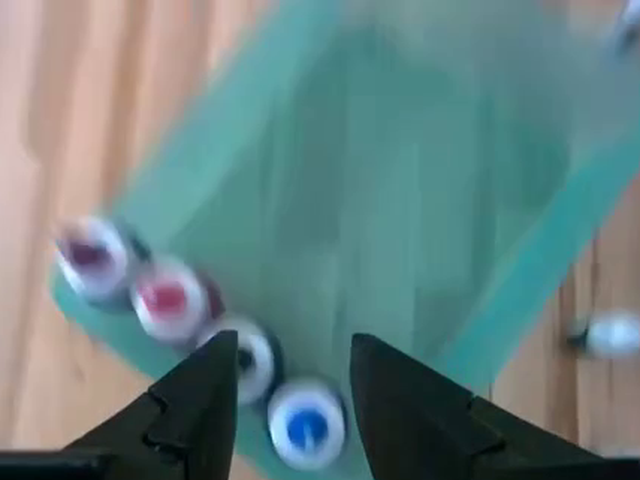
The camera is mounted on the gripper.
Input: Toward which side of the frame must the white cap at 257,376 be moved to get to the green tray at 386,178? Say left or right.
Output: Right
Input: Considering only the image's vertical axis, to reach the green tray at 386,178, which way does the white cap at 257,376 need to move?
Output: Up
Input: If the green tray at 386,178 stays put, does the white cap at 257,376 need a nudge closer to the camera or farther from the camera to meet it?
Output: Farther
